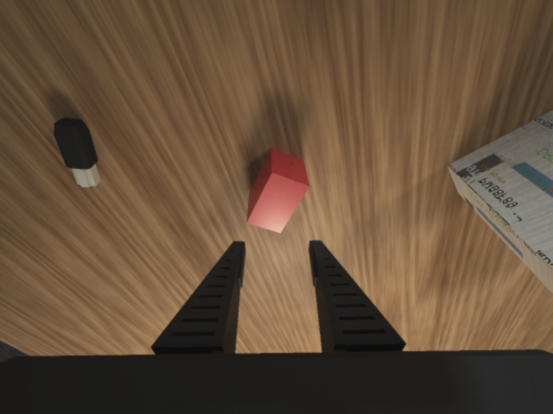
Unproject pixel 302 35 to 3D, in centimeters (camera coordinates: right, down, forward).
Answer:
(1.4, -8.9, 14.2)

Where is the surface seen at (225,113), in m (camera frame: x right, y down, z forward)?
(-0.031, -0.057, 0.166)

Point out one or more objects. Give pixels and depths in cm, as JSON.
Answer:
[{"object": "plug", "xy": [77, 150], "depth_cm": 16.2}, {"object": "block", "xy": [276, 191], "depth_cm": 16.5}]

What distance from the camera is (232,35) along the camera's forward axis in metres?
0.14

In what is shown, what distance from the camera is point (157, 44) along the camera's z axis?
0.14m

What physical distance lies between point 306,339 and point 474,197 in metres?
0.27

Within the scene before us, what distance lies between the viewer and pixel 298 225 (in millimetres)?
227

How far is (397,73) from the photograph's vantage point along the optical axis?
15.5cm

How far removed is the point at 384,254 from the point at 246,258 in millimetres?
128

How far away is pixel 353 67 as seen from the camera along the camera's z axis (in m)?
0.15

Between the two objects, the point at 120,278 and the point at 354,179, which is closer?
the point at 354,179

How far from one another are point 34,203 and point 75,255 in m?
0.06

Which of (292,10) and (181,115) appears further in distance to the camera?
(181,115)

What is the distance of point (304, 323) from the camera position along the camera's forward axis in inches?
12.96

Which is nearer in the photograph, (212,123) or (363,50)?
(363,50)

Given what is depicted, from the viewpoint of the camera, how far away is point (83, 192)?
0.653 ft

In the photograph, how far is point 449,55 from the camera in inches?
5.91

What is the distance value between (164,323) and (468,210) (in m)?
0.33
